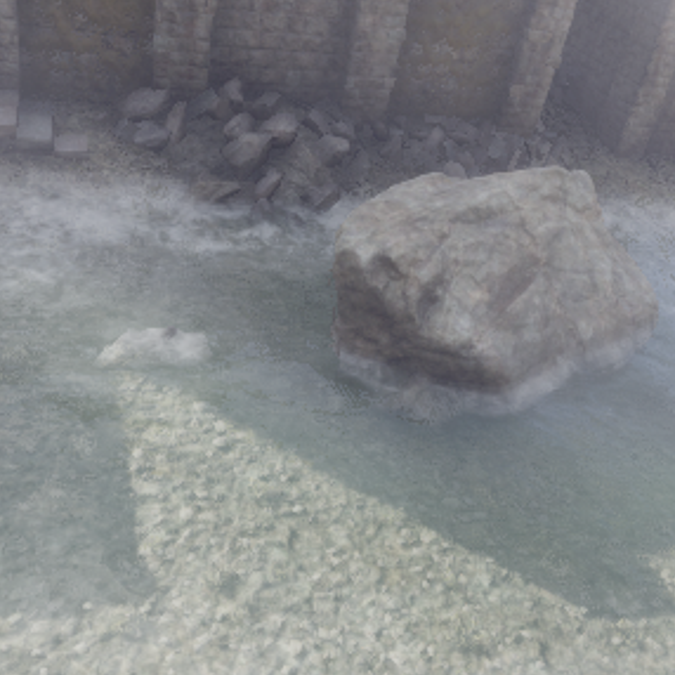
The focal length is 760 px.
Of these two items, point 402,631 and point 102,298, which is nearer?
point 402,631

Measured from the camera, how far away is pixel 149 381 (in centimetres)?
1343

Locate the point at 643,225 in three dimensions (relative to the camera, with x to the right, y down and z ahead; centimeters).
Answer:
(941, -347, 2224)

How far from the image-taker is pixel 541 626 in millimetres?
10861

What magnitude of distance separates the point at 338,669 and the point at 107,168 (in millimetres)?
12326

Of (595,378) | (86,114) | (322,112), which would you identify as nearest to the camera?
(595,378)

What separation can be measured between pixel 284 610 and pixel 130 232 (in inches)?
362

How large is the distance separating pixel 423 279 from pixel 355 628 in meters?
5.87

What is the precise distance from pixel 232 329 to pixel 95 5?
28.9ft

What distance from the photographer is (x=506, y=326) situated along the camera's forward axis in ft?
45.5

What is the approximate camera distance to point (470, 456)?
1348 centimetres

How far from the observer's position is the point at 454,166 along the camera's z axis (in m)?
20.7

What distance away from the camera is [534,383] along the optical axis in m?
14.7

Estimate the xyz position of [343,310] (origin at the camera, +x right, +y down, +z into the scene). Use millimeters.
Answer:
(153, -536, 13788)

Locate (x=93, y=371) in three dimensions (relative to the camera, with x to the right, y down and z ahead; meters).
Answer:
(-4.09, 0.53, 13.34)

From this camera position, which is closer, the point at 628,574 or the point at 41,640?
the point at 41,640

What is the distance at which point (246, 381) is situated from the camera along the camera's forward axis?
13.9 meters

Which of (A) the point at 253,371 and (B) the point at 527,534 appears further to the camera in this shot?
(A) the point at 253,371

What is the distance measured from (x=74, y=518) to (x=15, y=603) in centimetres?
138

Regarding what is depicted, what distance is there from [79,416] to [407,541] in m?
5.53

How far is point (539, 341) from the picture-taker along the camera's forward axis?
47.6 feet

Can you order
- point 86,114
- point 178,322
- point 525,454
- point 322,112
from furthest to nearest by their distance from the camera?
point 322,112 → point 86,114 → point 178,322 → point 525,454

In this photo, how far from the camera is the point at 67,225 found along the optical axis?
52.8 ft
